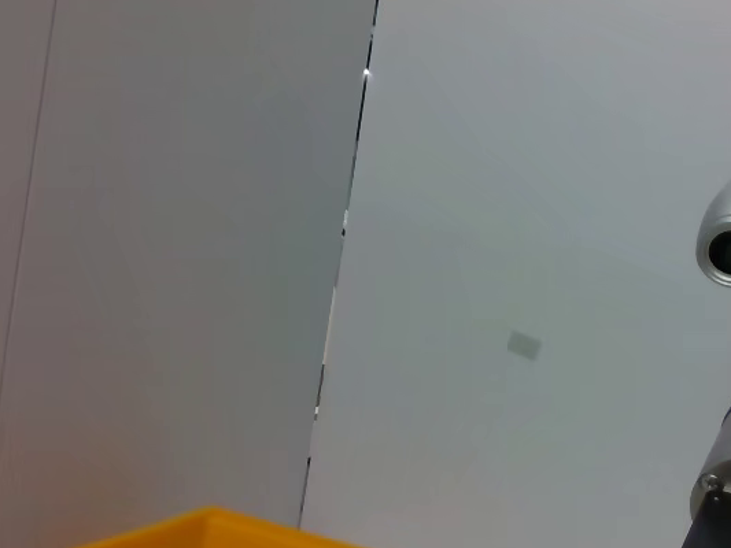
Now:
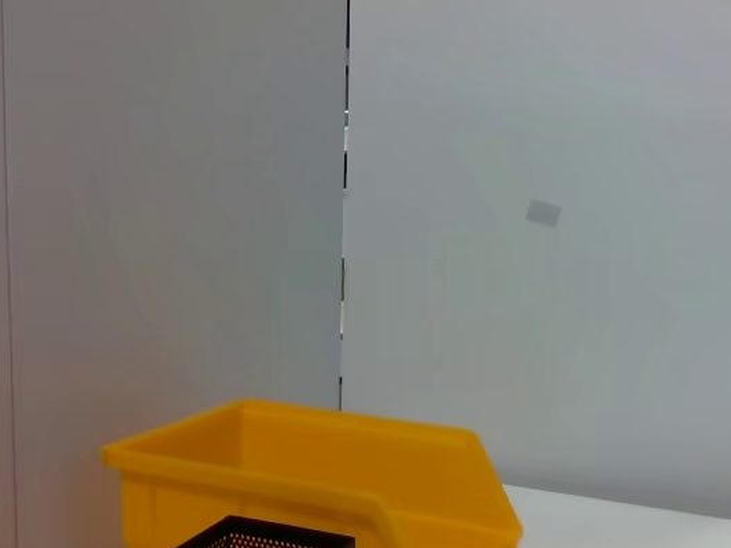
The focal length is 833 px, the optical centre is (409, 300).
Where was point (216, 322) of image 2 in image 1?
[192, 423]
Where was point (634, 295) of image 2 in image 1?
[602, 436]
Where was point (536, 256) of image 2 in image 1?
[512, 386]
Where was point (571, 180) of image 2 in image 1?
[552, 317]
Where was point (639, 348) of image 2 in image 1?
[603, 489]
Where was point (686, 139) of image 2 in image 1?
[664, 293]
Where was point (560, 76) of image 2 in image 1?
[550, 219]
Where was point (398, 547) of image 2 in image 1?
out of view
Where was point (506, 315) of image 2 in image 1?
[477, 440]
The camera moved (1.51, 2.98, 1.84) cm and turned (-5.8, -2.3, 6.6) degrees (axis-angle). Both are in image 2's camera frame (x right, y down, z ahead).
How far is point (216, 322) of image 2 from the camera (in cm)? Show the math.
In image 1: (192, 423)
Lens distortion: small
Without the rotation = (192, 423) rotated by (5.8, 2.3, -6.6) degrees = (240, 359)
Shift in y = 359 − 322 = 37 px
Pixels from centre = 359 − 300 = 59 px
Depth = (focal length × move down − pixels from centre × move ahead) / shift = (833 × 2.98 − 59 × 1.84) / 37 = (2482.34 − 108.56) / 37 = 2373.78 / 37 = 64.2 cm
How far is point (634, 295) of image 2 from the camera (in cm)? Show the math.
In image 1: (602, 436)
Lens distortion: small
Without the rotation = (602, 436) rotated by (5.8, 2.3, -6.6) degrees = (645, 327)
Shift in y = 327 − 295 = 32 px
Pixels from centre = 327 − 300 = 27 px
Depth = (focal length × move down − pixels from centre × move ahead) / shift = (833 × 2.98 − 27 × 1.84) / 32 = (2482.34 − 49.68) / 32 = 2432.66 / 32 = 76.0 cm
